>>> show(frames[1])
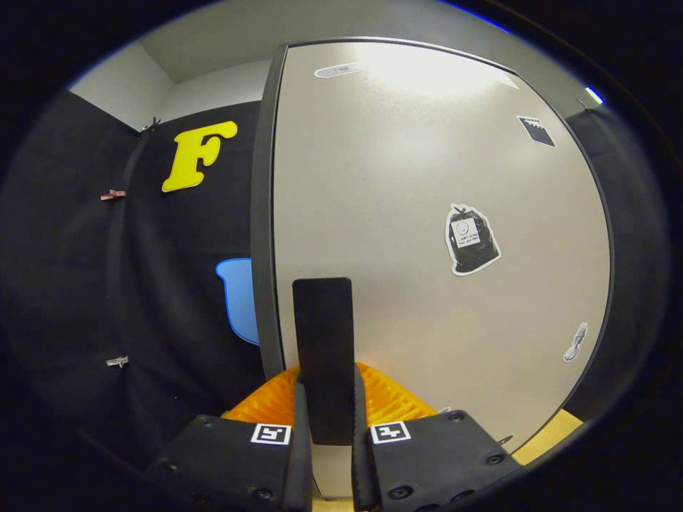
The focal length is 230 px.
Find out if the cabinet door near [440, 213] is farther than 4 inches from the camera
yes
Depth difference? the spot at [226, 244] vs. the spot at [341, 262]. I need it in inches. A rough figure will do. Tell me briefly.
My estimate is 16 inches.
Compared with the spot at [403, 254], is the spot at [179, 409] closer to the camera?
no
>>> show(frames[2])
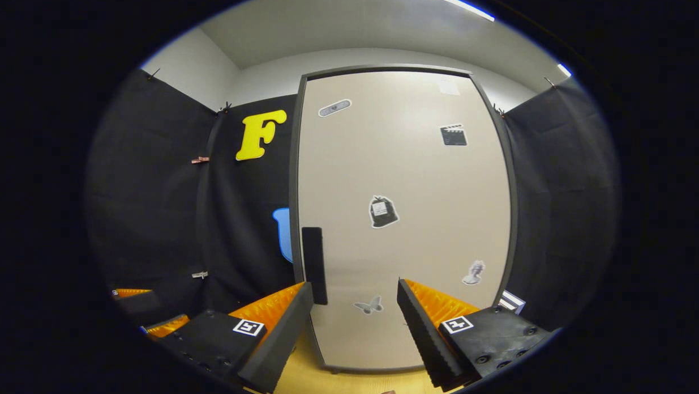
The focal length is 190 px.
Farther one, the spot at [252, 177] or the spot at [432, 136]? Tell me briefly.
I think the spot at [252, 177].
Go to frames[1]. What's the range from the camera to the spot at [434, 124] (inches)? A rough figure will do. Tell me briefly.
7 inches or so.
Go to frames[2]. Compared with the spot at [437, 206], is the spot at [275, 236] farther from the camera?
yes
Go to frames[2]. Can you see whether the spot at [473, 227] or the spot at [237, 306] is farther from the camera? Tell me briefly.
It's the spot at [237, 306].
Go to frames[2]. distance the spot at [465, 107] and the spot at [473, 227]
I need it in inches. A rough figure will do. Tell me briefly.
approx 9 inches
